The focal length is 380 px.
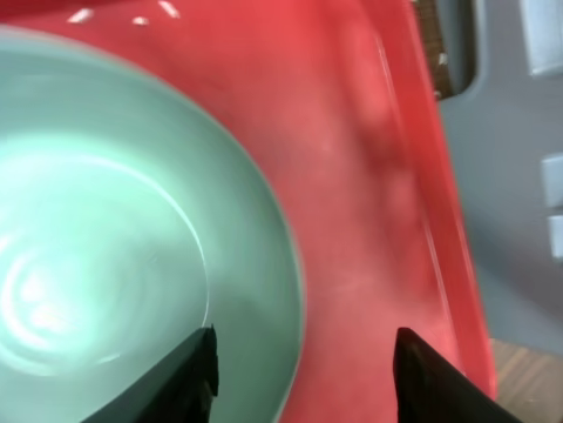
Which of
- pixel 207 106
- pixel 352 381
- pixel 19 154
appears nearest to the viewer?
pixel 19 154

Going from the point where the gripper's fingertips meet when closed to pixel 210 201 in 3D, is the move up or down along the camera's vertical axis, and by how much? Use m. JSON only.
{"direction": "up", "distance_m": 0.038}

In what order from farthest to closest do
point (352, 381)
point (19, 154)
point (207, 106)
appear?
point (352, 381)
point (207, 106)
point (19, 154)

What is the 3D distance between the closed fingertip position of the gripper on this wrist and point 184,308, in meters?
0.064

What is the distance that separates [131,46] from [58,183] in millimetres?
51

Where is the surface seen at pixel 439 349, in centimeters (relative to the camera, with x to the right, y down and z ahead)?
(9.4, 8.2, 21.9)

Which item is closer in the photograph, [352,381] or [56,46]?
[56,46]

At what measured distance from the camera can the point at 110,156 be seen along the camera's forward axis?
0.422 feet

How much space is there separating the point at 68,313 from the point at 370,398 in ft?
0.486

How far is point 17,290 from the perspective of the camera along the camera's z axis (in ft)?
0.392

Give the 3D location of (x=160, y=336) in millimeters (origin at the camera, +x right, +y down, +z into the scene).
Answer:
(-44, 45, 141)

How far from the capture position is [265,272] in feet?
0.525

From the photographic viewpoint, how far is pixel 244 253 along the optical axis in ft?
0.507

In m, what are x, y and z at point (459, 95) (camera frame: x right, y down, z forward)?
(0.093, -0.060, 0.193)

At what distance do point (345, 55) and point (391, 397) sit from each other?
0.177 m

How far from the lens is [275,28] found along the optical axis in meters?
0.155

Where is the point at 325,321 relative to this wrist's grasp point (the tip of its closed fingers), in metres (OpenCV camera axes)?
(0.015, 0.017, 0.082)

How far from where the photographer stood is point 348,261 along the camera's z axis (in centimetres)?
18.2

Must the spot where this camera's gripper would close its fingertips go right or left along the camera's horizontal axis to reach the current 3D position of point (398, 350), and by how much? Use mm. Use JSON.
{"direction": "right", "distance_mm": 23}

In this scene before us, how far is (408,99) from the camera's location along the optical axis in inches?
7.29

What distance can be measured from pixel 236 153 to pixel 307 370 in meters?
0.103

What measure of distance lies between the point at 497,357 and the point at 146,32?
0.932ft

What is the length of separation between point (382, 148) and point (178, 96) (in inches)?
3.95

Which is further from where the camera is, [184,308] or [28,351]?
[184,308]

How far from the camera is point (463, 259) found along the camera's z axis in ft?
0.674

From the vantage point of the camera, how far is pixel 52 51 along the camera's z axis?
0.118 metres

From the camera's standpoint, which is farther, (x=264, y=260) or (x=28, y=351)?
(x=264, y=260)
